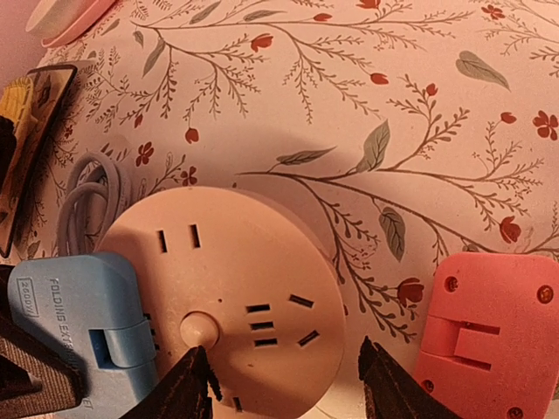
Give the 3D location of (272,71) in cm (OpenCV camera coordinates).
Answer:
(-0.5, -7.9, 16.1)

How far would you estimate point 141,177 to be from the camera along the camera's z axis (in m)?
0.177

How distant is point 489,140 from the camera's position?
114 mm

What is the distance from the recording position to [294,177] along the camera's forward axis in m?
0.142

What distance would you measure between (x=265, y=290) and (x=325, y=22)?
6.23 inches

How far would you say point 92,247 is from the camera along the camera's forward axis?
181 millimetres

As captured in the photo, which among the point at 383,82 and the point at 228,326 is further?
the point at 383,82

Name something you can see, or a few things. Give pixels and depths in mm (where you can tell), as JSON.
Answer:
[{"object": "coiled white cable", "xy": [88, 205]}, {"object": "coral adapter", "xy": [485, 327], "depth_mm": 79}]

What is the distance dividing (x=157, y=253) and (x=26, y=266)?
52 millimetres

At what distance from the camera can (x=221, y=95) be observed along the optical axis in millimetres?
169

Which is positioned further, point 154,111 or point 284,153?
point 154,111

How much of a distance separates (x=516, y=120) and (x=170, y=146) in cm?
19.4

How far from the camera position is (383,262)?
120mm

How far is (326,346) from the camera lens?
88 millimetres

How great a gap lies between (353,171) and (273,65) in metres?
0.082

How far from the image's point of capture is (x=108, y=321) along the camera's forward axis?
80mm

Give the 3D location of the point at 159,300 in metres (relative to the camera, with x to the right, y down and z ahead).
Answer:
(-0.042, 0.032, 0.093)

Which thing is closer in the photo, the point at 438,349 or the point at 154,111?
the point at 438,349
